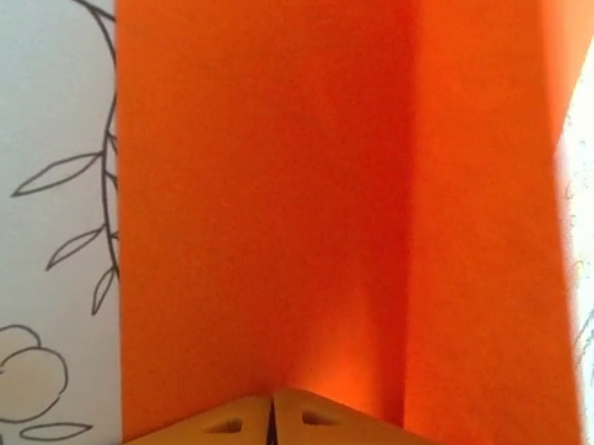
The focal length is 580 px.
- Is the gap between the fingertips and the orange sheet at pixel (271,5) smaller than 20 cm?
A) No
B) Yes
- B)
